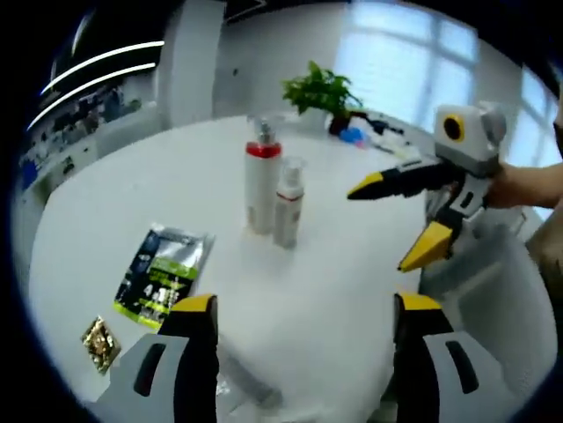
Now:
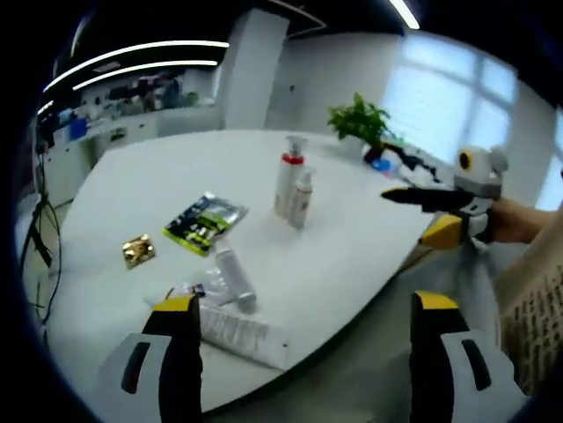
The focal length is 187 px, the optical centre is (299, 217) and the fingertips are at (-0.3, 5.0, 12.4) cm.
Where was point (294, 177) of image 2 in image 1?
[273, 178]
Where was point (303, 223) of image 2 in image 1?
[294, 239]
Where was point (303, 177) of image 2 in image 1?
[288, 176]
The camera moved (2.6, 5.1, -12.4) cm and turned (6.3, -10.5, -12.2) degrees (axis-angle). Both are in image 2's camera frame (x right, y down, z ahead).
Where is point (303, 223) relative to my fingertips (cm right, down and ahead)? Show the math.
Same point in image 1: (294, 239)
Lens distortion: small
With the camera's turn undone = (294, 239) rotated by (-6.3, 10.5, 12.2) degrees = (322, 263)
Parallax in y = 263 − 223 = 40 px
Pixels from centre = 263 − 217 = 46 px
Depth = (focal length × move down − pixels from centre × move ahead) / parallax = (187 × 5.1 − 46 × (-12.4)) / 40 = (953.7 − (-570.4)) / 40 = 1524.1 / 40 = 38.1 cm
Right of the camera = (x − centre x) × depth / focal length = (303 − 299) × 38.1 / 187 = 0.8 cm
Down from the camera = (y − centre y) × depth / focal length = (223 − 217) × 38.1 / 187 = 1.2 cm
From the fingertips = (right, down, depth) − fingertips = (0.8, 1.2, 38.1) − (-0.3, 5.0, 12.4) = (1.1, -3.8, 25.7) cm
Between the fingers? no
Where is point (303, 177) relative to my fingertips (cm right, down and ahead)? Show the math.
Same point in image 1: (288, 176)
Lens distortion: small
With the camera's turn undone = (288, 176) rotated by (-6.3, 10.5, 12.2) degrees = (329, 199)
Parallax in x = 329 − 303 = 26 px
Pixels from centre = 329 − 299 = 30 px
Depth = (focal length × move right − pixels from centre × move ahead) / parallax = (187 × 2.6 − 30 × (-12.4)) / 26 = (486.2 − (-372)) / 26 = 858.2 / 26 = 33.0 cm
Right of the camera = (x − centre x) × depth / focal length = (303 − 299) × 33.0 / 187 = 0.7 cm
Down from the camera = (y − centre y) × depth / focal length = (177 − 217) × 33.0 / 187 = -7.1 cm
From the fingertips = (right, down, depth) − fingertips = (0.7, -7.1, 33.0) − (-0.3, 5.0, 12.4) = (1.0, -12.1, 20.6) cm
Between the fingers? no
